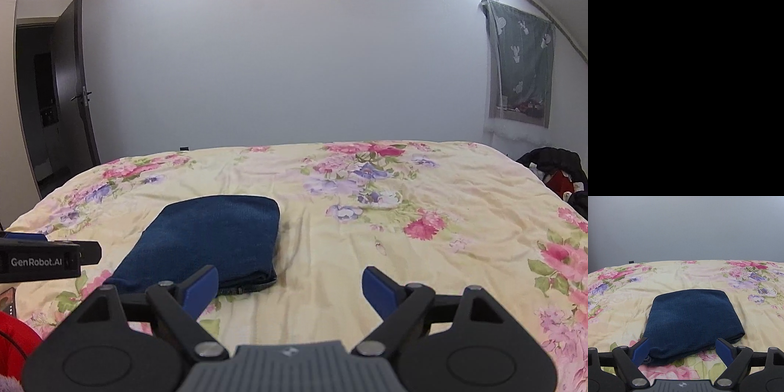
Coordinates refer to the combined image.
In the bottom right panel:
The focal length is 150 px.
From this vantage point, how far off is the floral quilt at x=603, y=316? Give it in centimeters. 45.2
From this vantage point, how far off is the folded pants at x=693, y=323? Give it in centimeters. 38.8
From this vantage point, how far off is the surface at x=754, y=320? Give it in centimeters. 43.5
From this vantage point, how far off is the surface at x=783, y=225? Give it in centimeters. 169.8
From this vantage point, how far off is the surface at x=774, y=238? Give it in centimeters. 182.6
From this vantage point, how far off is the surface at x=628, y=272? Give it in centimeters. 86.0
